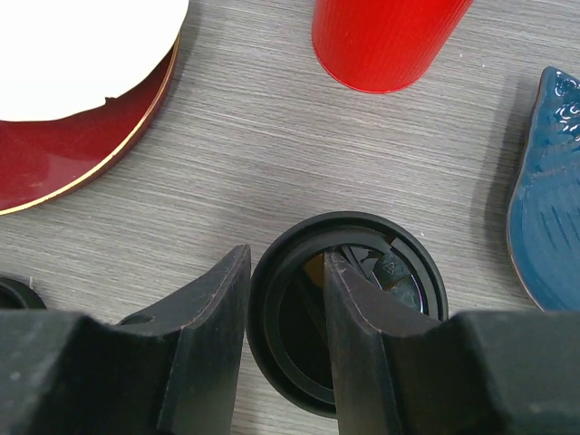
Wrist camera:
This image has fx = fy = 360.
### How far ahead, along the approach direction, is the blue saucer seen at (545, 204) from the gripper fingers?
9.1 centimeters

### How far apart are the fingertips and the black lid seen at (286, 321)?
2.6 centimeters

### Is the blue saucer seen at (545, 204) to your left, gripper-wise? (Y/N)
N

